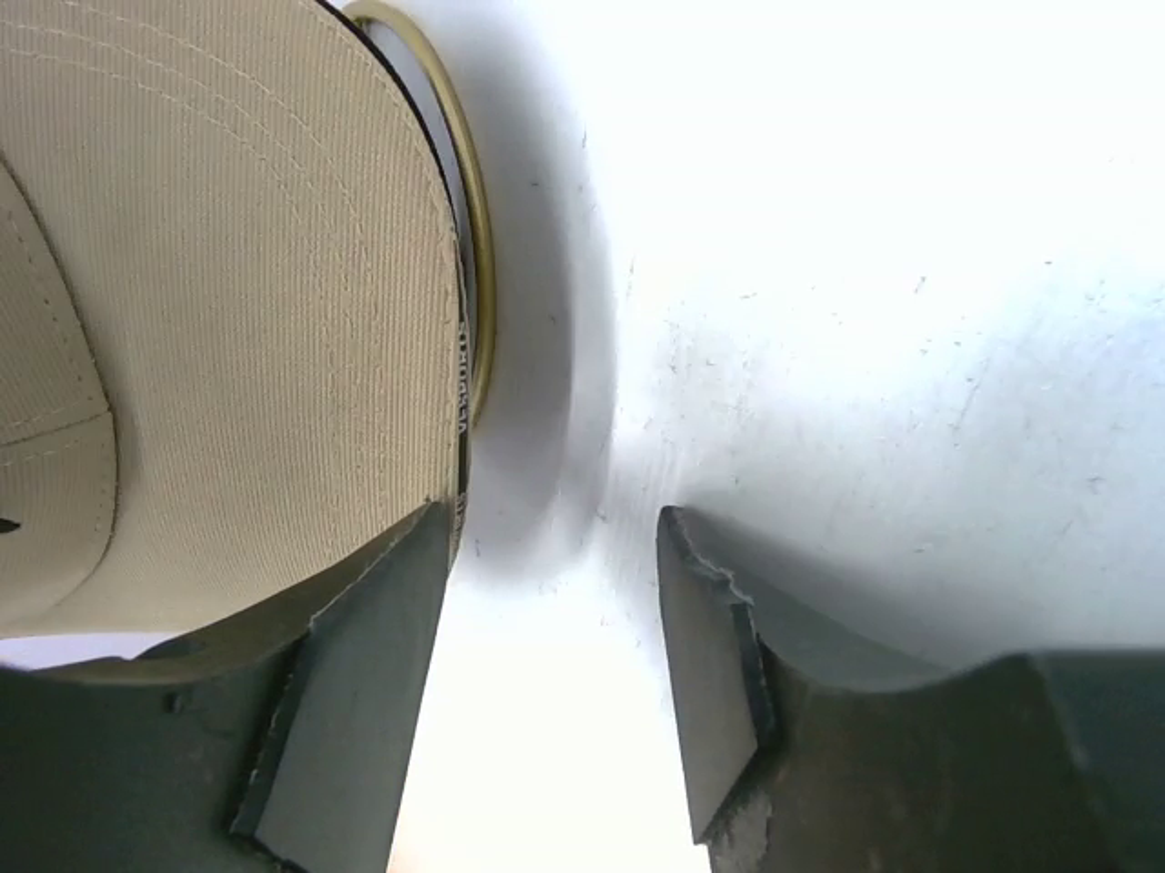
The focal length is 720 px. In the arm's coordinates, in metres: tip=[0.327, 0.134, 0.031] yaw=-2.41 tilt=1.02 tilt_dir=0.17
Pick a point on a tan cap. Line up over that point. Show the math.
Tan cap: at (228, 240)
Going straight down, the gripper lands at: (626, 501)
Offset right in the picture ≈ -0.072 m
Offset up in the picture ≈ 0.054 m
Picture right, in the arm's axes = (cos(yaw), sin(yaw)) = (cos(-2.41), sin(-2.41)) = (-0.744, -0.668)
Picture up, in the arm's axes = (-sin(yaw), cos(yaw)) = (0.668, -0.744)
Move = offset right · picture right + offset up · picture up = -0.072 · (-0.744, -0.668) + 0.054 · (0.668, -0.744) = (0.090, 0.008) m
Goal = tip + move = (0.327, 0.134) + (0.090, 0.008) = (0.417, 0.142) m
Length of the move = √(0.090² + 0.008²) = 0.090 m
Lined up already (within 0.02 m)? 0.090 ≥ 0.02, so no
